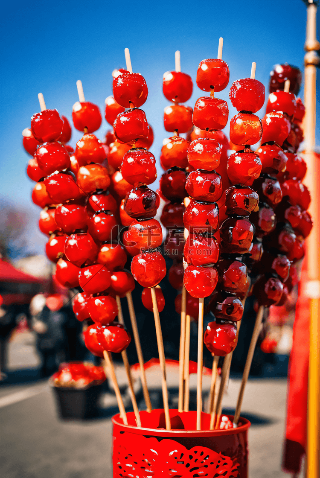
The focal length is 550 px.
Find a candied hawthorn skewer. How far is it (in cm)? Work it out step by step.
Position in the image: (206, 193)
Endpoints: (197, 429), (220, 39)
Size in the image = √((220 − 197)² + (429 − 39)²) = 391 px
Actual size ≈ 33.8 cm
Depth = focal length × actual size / size in the image = 550 × 33.8 / 391 = 47.5 cm
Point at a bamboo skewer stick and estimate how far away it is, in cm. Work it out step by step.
Position in the image: (161, 358)
Endpoints: (153, 287), (168, 429)
Size in the image = √((168 − 153)² + (429 − 287)²) = 143 px
Actual size ≈ 12.9 cm
Depth = focal length × actual size / size in the image = 550 × 12.9 / 143 = 49.6 cm
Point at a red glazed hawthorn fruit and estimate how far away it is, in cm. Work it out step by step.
Position in the image: (130, 89)
Endpoints: (118, 75), (142, 105)
Size in the image = √((142 − 118)² + (105 − 75)²) = 38 px
Actual size ≈ 3.4 cm
Depth = focal length × actual size / size in the image = 550 × 3.4 / 38 = 49.2 cm
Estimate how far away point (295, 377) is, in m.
0.683
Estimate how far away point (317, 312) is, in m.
0.677
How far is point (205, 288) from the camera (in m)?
0.471
